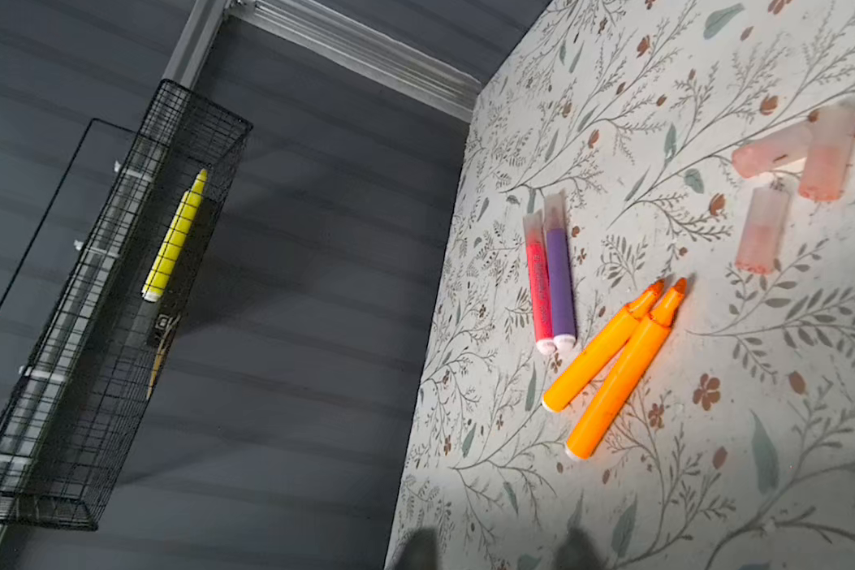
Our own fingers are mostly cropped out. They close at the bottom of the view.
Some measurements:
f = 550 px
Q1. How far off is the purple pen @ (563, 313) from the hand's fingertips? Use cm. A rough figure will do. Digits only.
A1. 30

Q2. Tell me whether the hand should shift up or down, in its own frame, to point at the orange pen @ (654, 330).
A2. down

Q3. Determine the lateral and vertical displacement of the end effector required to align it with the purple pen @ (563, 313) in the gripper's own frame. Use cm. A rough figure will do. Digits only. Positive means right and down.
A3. 5, 13

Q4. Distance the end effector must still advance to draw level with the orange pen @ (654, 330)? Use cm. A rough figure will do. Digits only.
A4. 18

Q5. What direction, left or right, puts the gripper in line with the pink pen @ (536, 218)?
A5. right

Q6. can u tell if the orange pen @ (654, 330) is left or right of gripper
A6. right

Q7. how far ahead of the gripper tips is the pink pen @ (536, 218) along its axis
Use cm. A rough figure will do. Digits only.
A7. 38

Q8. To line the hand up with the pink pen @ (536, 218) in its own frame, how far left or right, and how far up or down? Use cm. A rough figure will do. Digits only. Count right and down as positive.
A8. 4, 11

